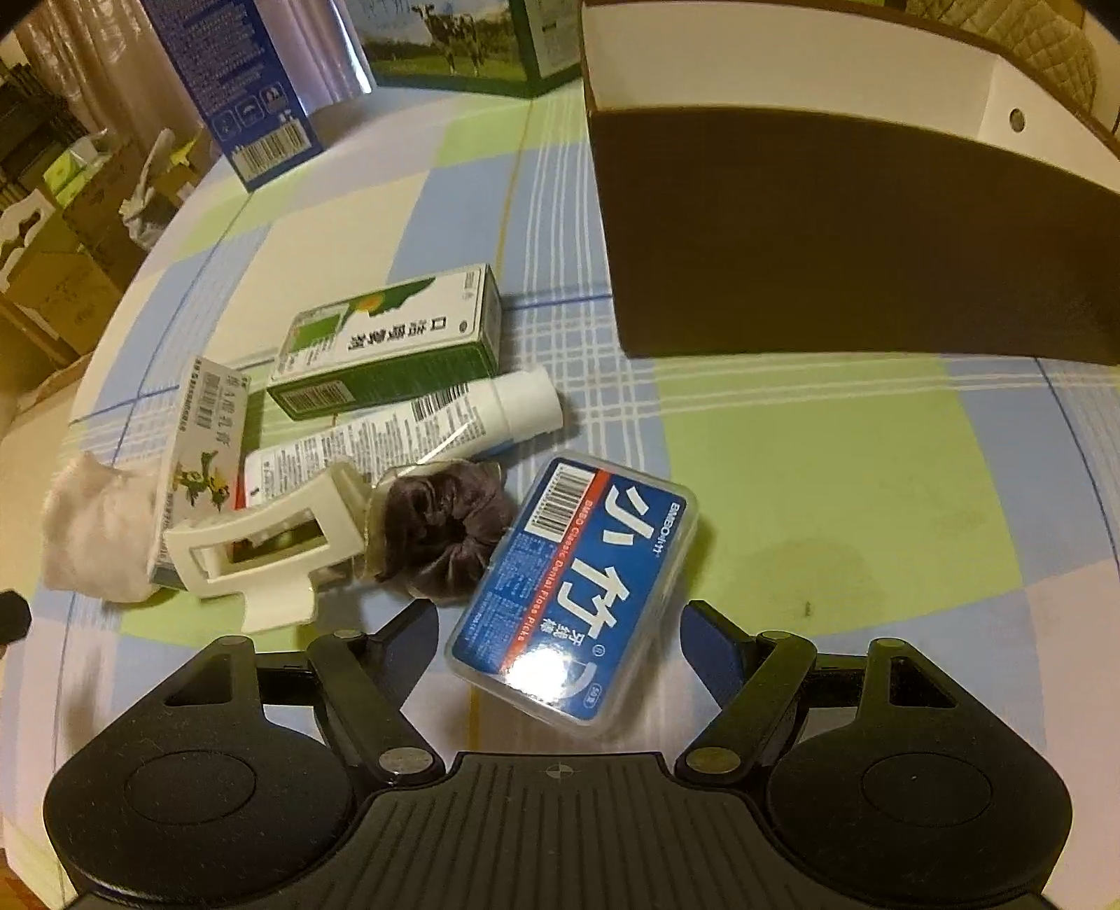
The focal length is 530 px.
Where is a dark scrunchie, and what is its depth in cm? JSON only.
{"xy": [442, 533], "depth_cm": 17.8}
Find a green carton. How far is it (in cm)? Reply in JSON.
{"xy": [393, 344], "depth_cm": 21.6}
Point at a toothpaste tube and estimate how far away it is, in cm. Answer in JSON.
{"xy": [421, 428], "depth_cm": 19.9}
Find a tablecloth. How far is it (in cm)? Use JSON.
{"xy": [806, 491], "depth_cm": 18.4}
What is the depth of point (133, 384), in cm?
30.1
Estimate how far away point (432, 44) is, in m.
0.37
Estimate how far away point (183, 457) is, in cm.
19.9
